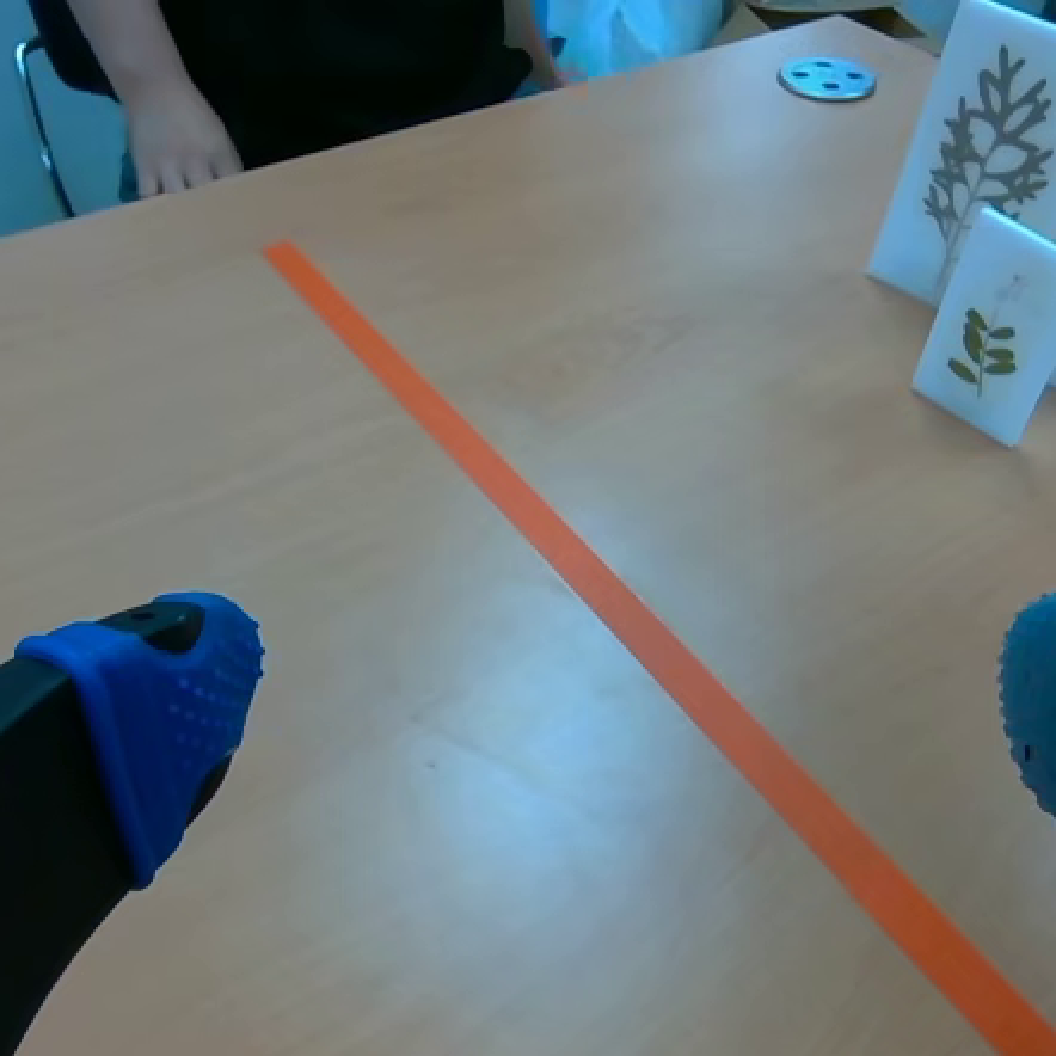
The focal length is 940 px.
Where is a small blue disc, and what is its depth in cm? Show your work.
Position in the image: (830, 80)
Opposite edges: (780, 80), (875, 80)
Size in pixels = 875 − 780 = 95 px
Real size ≈ 7.7 cm
Depth = focal length × real size / size in pixels = 940 × 7.7 / 95 = 76.2 cm
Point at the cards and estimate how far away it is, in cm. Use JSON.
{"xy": [1002, 335], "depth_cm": 44.2}
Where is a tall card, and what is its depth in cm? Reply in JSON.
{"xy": [1004, 144], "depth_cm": 47.3}
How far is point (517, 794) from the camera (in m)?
0.34
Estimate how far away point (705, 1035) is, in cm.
28.7
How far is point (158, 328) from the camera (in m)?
0.50
